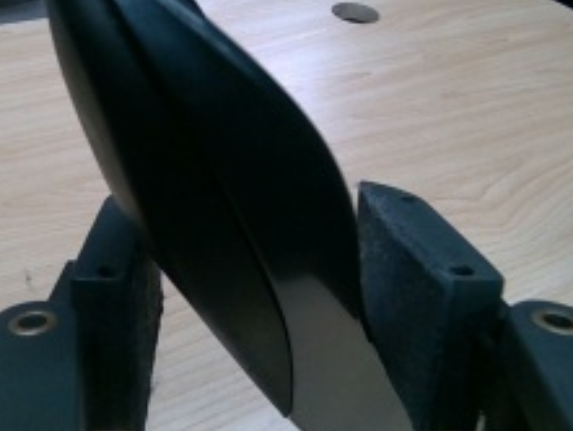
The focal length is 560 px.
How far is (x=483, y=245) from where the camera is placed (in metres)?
0.37

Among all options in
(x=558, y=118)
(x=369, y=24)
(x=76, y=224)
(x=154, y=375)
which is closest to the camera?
(x=154, y=375)

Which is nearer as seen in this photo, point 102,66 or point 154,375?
point 102,66

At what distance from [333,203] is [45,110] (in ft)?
1.22

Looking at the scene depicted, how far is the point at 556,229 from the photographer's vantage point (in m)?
0.39

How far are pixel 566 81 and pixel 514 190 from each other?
186mm

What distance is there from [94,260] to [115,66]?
28mm

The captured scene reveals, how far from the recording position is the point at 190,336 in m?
0.28

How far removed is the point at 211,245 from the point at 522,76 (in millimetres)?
526

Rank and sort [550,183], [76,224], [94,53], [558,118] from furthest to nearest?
[558,118], [550,183], [76,224], [94,53]

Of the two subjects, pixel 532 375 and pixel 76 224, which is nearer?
pixel 532 375

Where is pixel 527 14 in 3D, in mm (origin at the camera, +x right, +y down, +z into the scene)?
(256, -217, 643)

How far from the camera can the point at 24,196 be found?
1.076 ft

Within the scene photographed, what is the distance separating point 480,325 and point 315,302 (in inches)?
0.84

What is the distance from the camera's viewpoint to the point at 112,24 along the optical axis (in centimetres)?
6.0

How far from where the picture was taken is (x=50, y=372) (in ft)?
0.19

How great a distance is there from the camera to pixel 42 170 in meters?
0.35

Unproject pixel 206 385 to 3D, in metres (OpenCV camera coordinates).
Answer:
(-0.039, 0.080, 0.265)

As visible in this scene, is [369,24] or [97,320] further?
[369,24]

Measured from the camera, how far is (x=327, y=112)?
446 millimetres

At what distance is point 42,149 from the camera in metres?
0.36

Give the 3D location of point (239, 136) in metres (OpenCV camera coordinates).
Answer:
(-0.006, -0.010, 0.068)
